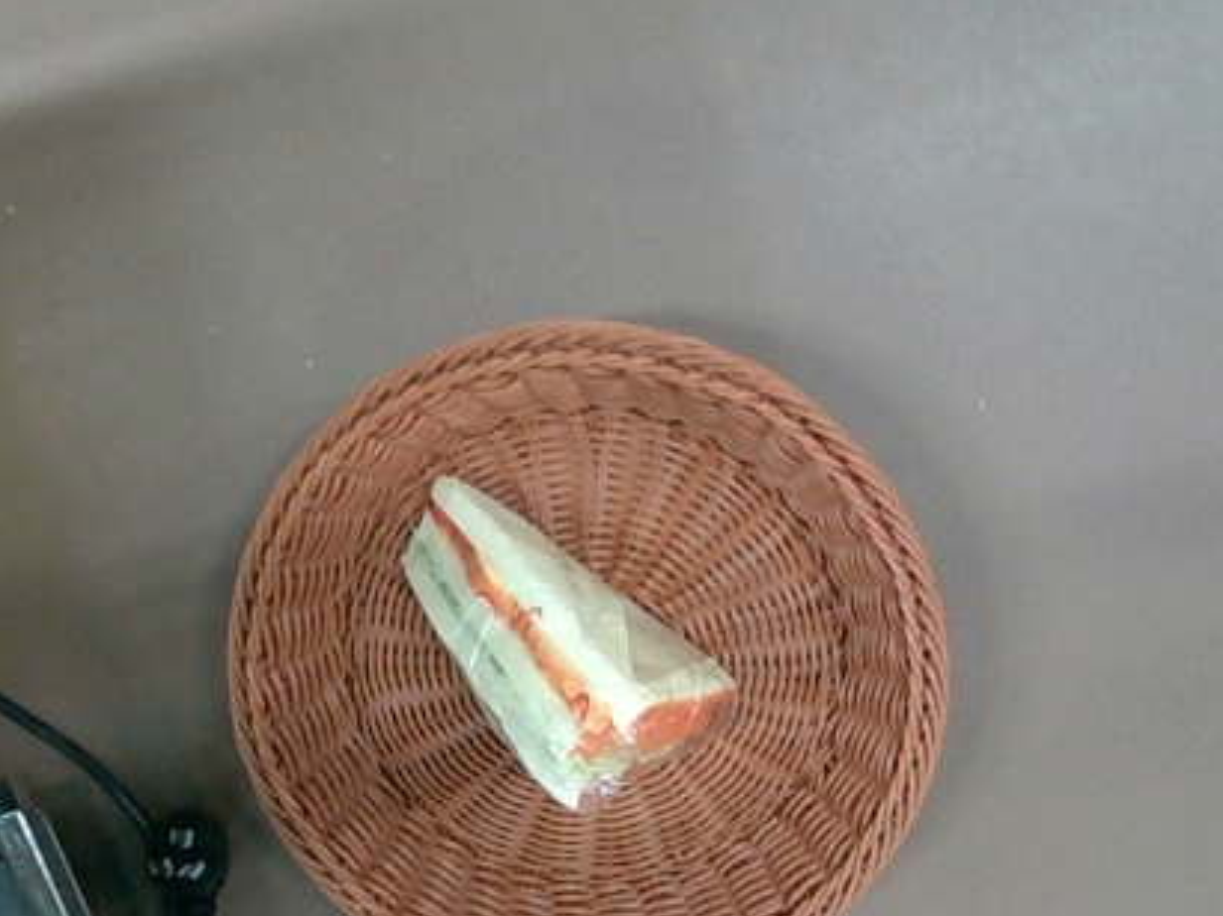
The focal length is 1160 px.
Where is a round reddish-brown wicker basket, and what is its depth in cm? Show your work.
Position in the image: (810, 765)
Edges: (230, 666), (944, 666)
Apparent size = 944 - 230 = 714 px
Real size ≈ 28.4 cm
Depth = focal length · real size / apparent size = 1160 · 28.4 / 714 = 46.1 cm
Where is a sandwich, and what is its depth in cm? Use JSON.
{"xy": [557, 637], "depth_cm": 43.5}
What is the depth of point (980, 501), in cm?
50.3
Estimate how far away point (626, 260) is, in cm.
48.4
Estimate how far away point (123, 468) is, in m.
0.50
